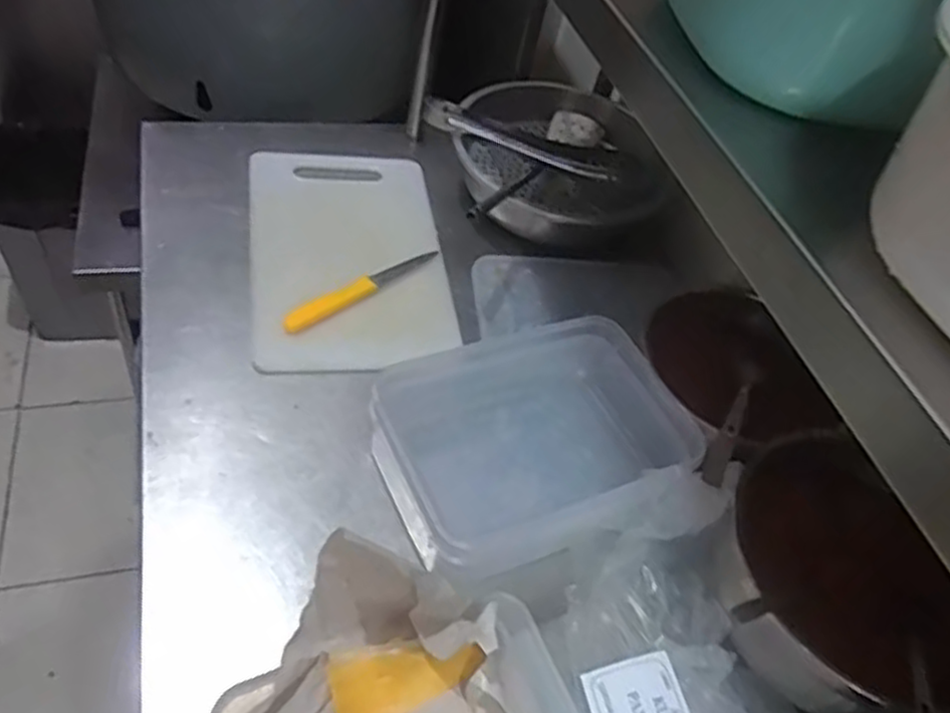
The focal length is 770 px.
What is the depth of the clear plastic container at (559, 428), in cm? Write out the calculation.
Endpoints: (390, 496), (660, 379)
Physical size: about 24.3 cm
Size in pixels = sqrt((660 - 390)^2 + (496 - 379)^2) = 294 px
Distance = focal length * physical size / size in pixels = 770 * 24.3 / 294 = 63.6 cm
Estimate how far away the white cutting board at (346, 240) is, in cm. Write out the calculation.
Endpoints: (351, 155), (351, 371)
Physical size: about 22.5 cm
Size in pixels = 371 - 155 = 216 px
Distance = focal length * physical size / size in pixels = 770 * 22.5 / 216 = 80.2 cm
